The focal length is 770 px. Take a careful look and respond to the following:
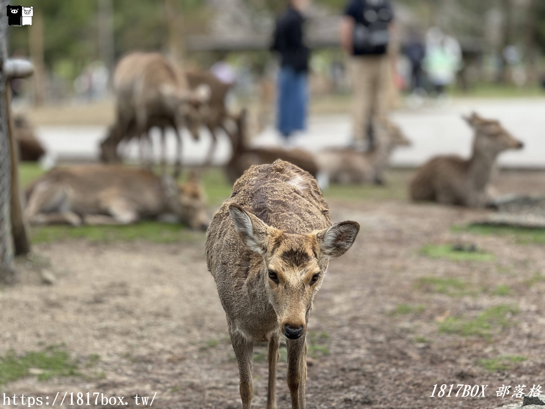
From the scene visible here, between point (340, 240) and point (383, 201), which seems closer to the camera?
point (340, 240)

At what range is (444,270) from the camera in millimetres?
7332

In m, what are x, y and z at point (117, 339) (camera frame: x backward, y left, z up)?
(-5.68, 1.14, -0.99)

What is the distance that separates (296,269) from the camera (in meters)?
3.53

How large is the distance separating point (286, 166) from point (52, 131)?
18.4m

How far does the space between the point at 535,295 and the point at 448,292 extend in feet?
2.30

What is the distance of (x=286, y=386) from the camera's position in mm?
4898

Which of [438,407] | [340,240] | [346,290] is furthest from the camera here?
[346,290]

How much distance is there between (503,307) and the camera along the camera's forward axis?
6.08 m

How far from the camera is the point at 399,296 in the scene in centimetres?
659

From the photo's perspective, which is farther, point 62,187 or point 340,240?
point 62,187

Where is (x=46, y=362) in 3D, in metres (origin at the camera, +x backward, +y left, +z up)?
(-5.20, 1.52, -1.06)

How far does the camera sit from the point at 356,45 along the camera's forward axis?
1305 centimetres

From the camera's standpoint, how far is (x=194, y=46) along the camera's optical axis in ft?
142

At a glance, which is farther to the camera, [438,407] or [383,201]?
[383,201]

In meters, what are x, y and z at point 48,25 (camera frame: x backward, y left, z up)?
(-34.53, 10.02, 7.97)

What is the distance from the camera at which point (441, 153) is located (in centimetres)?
1457

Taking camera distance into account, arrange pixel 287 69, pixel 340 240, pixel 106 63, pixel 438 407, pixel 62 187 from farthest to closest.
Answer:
pixel 106 63, pixel 287 69, pixel 62 187, pixel 438 407, pixel 340 240

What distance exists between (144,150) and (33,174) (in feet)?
7.63

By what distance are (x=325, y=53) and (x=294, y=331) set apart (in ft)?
184

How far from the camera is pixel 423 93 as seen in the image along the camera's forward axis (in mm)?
32219

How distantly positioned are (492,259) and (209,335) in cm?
321

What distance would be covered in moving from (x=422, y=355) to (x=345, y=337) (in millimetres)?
646
